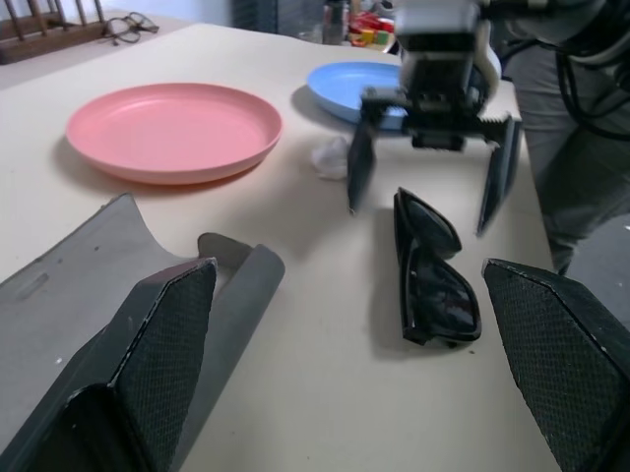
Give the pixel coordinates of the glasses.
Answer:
(433, 276)

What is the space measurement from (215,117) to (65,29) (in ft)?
1.231

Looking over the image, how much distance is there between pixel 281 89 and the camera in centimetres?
49.7

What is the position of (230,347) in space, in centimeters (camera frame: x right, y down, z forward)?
(-4.1, 5.1, 18.4)

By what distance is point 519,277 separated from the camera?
0.084 meters

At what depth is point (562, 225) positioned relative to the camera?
0.917 metres

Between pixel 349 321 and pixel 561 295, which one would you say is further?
pixel 349 321

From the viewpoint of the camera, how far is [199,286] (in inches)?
3.50

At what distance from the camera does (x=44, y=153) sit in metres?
0.333

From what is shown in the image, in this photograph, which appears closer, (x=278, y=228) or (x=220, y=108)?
(x=278, y=228)

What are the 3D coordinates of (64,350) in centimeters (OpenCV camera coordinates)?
(-12.3, 5.3, 18.6)

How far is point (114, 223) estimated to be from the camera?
0.710 feet

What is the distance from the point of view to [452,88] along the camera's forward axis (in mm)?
227

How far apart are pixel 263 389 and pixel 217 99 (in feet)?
1.119

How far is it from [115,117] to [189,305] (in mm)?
366

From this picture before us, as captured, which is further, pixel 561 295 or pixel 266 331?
pixel 266 331

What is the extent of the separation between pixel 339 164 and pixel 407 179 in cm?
6.4

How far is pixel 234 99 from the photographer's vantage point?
420 mm
